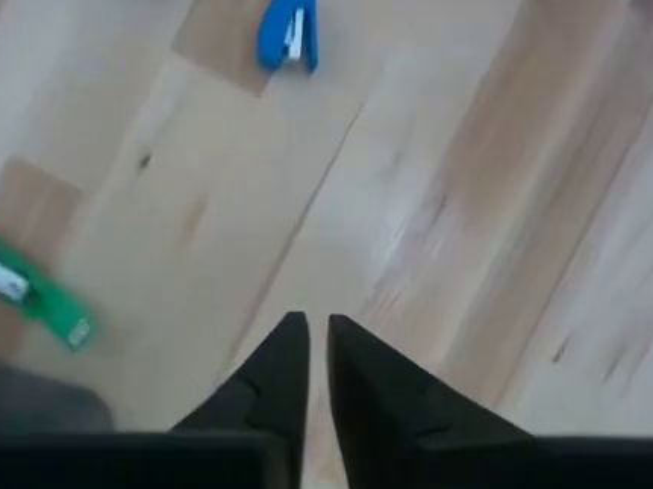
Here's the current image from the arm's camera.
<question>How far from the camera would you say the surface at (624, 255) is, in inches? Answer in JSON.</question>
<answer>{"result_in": 9.8}</answer>
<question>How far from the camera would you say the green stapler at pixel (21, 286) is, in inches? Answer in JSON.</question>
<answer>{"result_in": 7.9}</answer>
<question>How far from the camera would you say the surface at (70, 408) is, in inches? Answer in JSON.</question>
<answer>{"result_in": 8.6}</answer>
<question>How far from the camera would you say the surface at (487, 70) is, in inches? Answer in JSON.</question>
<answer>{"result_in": 9.3}</answer>
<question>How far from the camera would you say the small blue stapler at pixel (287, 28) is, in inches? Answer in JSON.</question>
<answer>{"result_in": 8.2}</answer>
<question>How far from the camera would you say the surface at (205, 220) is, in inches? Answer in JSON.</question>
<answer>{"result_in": 8.7}</answer>
